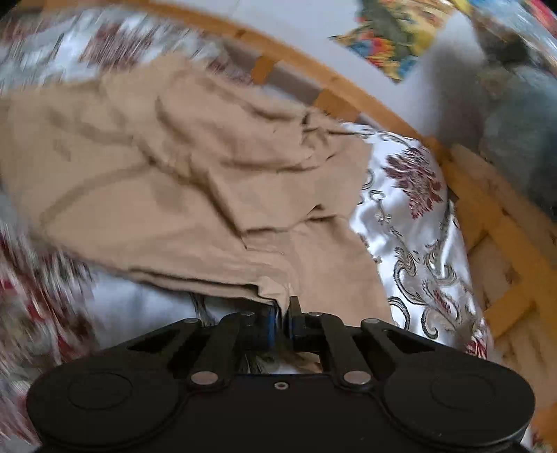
| depth margin the surface at (x=365, y=70) over the surface at (x=334, y=355) | 52.0 cm. |
| farther target (the surface at (x=446, y=131), the surface at (x=122, y=110)) | The surface at (x=446, y=131). |
| nearer to lens (the surface at (x=191, y=26) / the surface at (x=200, y=166)) | The surface at (x=200, y=166). |
| the surface at (x=346, y=131) distance from lens | 47.7 cm. |
| point-to-point distance the surface at (x=365, y=70)–the surface at (x=200, y=166) | 61.1 cm. |
